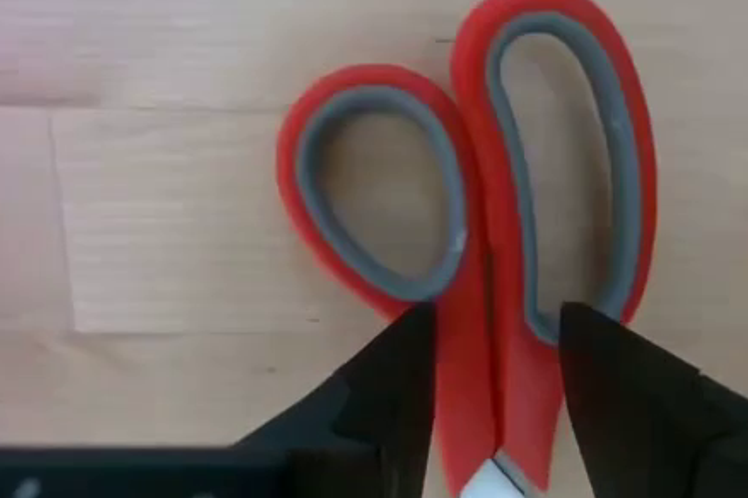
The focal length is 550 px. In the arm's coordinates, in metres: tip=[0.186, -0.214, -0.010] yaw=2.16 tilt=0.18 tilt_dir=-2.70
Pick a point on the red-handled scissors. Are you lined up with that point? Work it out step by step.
Red-handled scissors: at (490, 234)
Going straight down, the gripper lands at: (504, 325)
Offset right in the picture ≈ -0.004 m
Offset up in the picture ≈ 0.019 m
Picture right, in the arm's axes = (cos(yaw), sin(yaw)) = (cos(2.16), sin(2.16)) = (-0.556, 0.831)
Picture up, in the arm's axes = (-sin(yaw), cos(yaw)) = (-0.831, -0.556)
Move = offset right × picture right + offset up × picture up = -0.004 × (-0.556, 0.831) + 0.019 × (-0.831, -0.556) = (-0.014, -0.014) m
New position = tip + move = (0.186, -0.214) + (-0.014, -0.014) = (0.172, -0.228) m
Distance to move = √((-0.014)² + (-0.014)²) = 0.01980 m
Lined up (within 0.02 m)? 0.01980 < 0.02, so yes
